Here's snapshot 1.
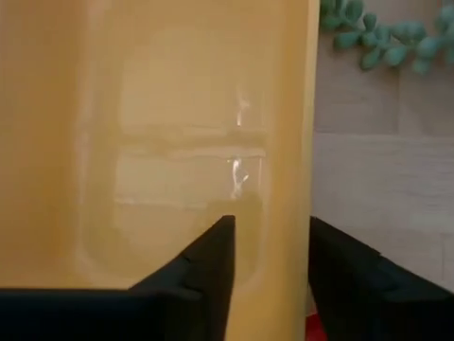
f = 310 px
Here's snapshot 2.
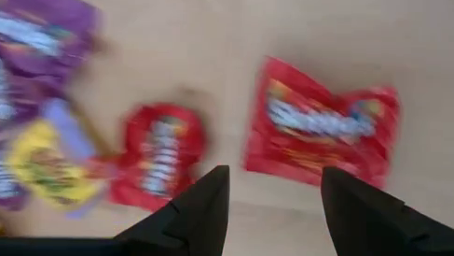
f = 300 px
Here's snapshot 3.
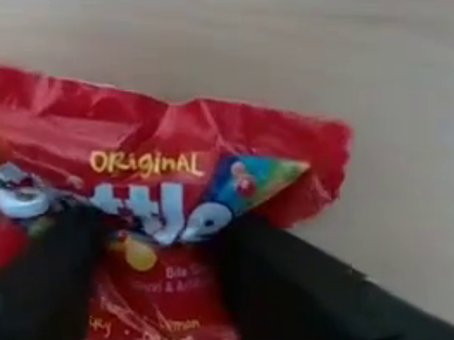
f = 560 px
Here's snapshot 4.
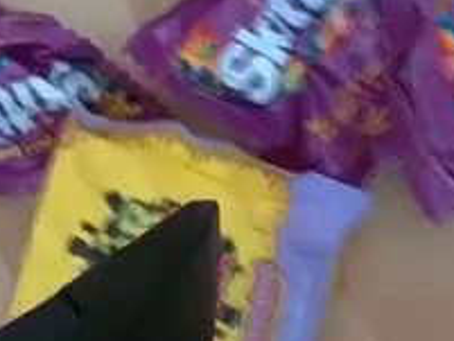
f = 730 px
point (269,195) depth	17.2 centimeters
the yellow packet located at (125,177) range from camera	17.0 centimeters
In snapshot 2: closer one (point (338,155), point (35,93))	point (338,155)
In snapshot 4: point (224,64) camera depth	16.7 centimeters
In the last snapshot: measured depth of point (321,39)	17.1 centimeters
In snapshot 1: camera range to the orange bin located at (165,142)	16.7 centimeters
